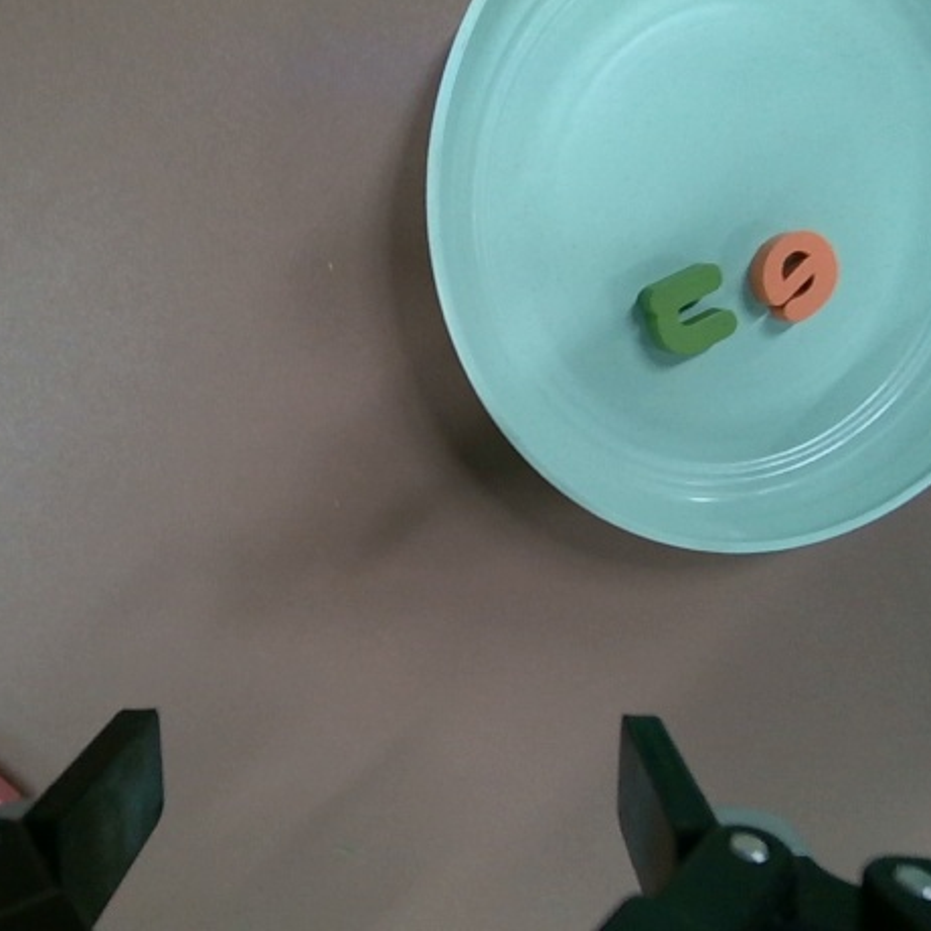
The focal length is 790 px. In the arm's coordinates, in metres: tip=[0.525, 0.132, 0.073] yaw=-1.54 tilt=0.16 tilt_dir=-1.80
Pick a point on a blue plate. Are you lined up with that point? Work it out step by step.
Blue plate: pixel (648, 116)
Where the gripper would land: (370, 604)
Offset right in the picture ≈ 0.083 m
Offset up in the picture ≈ 0.142 m
Picture right, in the arm's axes = (cos(yaw), sin(yaw)) = (cos(-1.54), sin(-1.54)) = (0.031, -1.000)
Picture up, in the arm's axes = (-sin(yaw), cos(yaw)) = (1.000, 0.031)
Move = offset right · picture right + offset up · picture up = 0.083 · (0.031, -1.000) + 0.142 · (1.000, 0.031) = (0.145, -0.079) m
Target = tip + move = (0.525, 0.132) + (0.145, -0.079) = (0.670, 0.053) m
Length of the move = √(0.145² + (-0.079)²) = 0.165 m
Lined up (within 0.02 m)? 0.165 ≥ 0.02, so no
